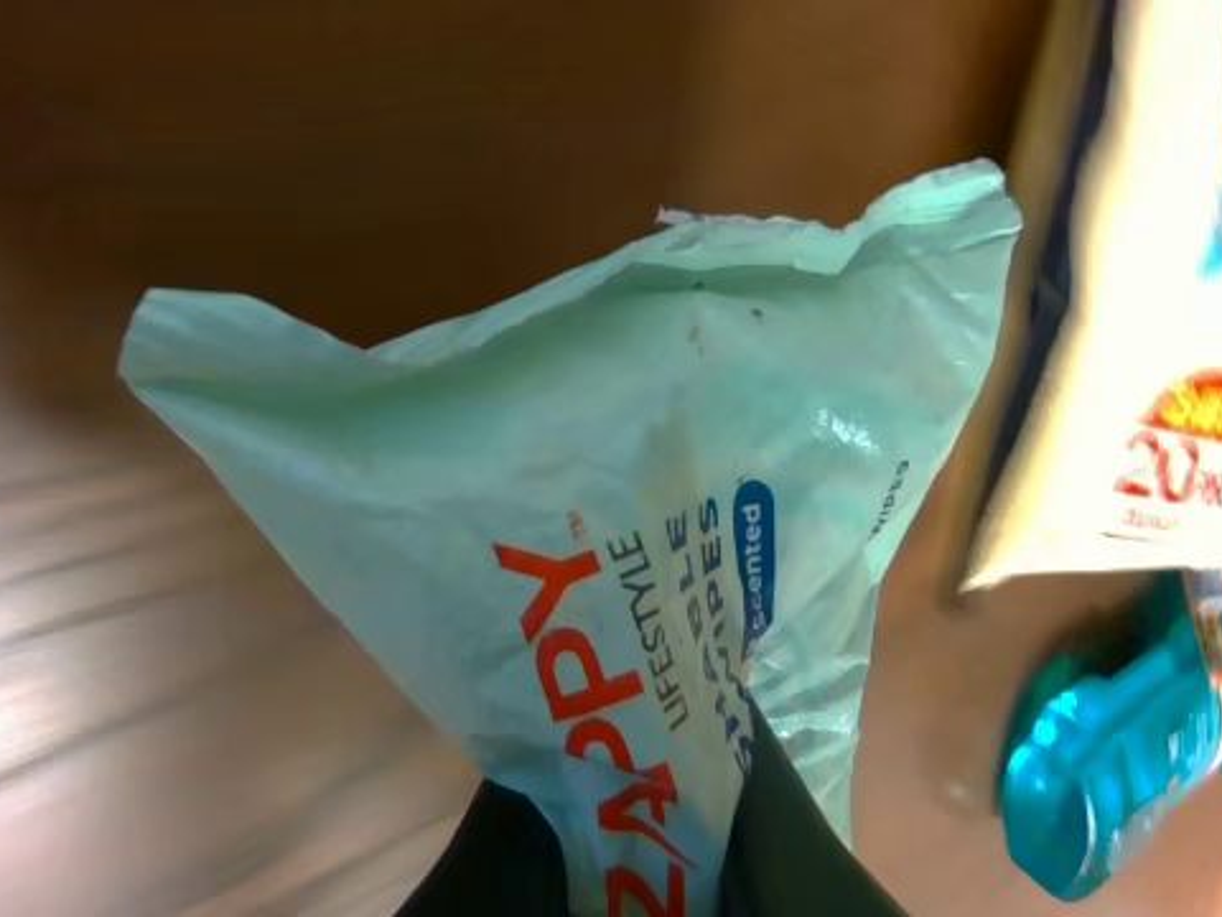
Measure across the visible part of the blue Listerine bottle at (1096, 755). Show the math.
True size ≈ 8.4 cm
Edge pixels: (1007, 831), (1204, 666)
Size in the image = √((1204 - 1007)² + (831 - 666)²) = 257 px
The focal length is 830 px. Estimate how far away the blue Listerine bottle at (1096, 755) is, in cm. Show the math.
Depth = focal length · true size / size in the image = 830 · 8.4 / 257 = 27.1 cm
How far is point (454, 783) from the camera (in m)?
0.151
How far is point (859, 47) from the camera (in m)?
0.138
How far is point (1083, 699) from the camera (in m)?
0.257
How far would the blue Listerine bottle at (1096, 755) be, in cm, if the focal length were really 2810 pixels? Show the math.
Depth = focal length · true size / size in the image = 2810 · 8.4 / 257 = 91.8 cm
